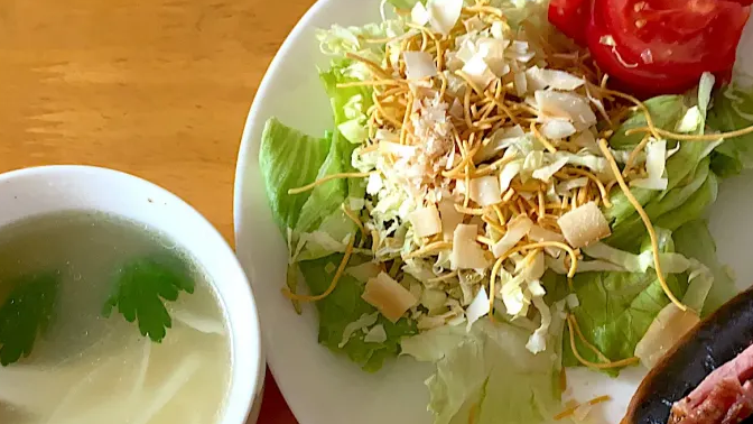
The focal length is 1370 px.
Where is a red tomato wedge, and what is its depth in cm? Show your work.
Position in the image: (661, 34)
Edge pixels: (591, 22), (736, 46)
Apparent span = sqrt((736 - 591)**2 + (46 - 22)**2) = 147 px
Actual span ~ 4.7 cm
Depth = focal length * actual span / apparent span = 1370 * 4.7 / 147 = 43.8 cm
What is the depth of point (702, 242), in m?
0.44
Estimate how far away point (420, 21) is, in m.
0.44
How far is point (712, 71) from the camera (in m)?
0.44
